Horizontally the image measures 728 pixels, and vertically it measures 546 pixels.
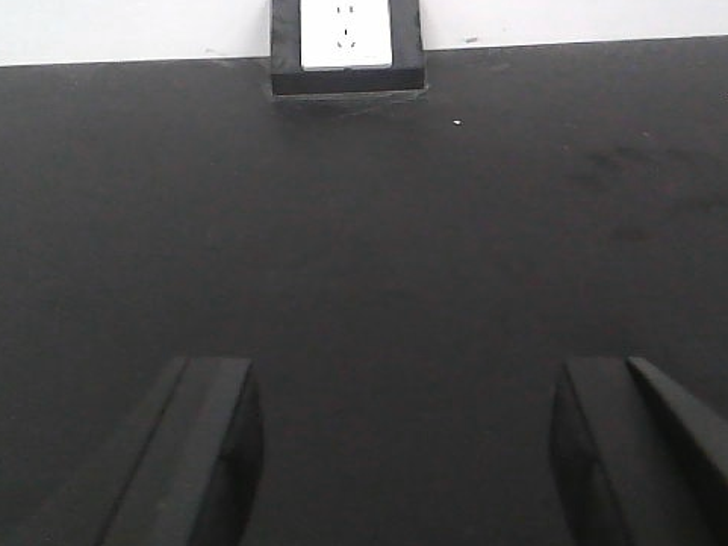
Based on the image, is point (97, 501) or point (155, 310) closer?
point (97, 501)

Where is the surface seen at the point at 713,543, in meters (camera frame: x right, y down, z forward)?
(0.037, 0.029, 0.081)

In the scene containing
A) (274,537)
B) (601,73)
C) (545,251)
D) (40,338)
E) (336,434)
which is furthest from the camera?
(601,73)

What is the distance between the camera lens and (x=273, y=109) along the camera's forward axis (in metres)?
0.685

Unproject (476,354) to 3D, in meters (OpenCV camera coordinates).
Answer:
(0.067, 0.049, 0.450)

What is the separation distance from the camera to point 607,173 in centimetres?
58.4

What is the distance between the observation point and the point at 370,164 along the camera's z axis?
610mm

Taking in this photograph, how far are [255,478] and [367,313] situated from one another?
1.202 feet

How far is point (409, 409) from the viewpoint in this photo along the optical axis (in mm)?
422

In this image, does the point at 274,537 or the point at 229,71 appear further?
the point at 229,71

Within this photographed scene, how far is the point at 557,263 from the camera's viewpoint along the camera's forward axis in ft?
1.663

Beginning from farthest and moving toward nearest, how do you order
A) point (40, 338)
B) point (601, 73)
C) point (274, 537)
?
point (601, 73), point (40, 338), point (274, 537)

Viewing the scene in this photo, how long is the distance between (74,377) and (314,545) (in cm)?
18.4

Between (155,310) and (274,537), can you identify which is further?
(155,310)

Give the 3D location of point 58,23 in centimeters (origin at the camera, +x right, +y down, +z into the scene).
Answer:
(-30.1, -24.8, 74.4)

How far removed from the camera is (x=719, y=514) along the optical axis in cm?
8.1

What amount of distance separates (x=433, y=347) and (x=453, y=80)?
0.348 meters

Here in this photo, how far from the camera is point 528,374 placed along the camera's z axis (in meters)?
0.435

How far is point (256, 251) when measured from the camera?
1.753ft

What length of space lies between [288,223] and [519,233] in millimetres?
171

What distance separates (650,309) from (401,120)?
0.952ft

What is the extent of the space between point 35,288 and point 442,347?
0.276 metres

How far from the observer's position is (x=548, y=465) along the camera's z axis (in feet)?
1.277
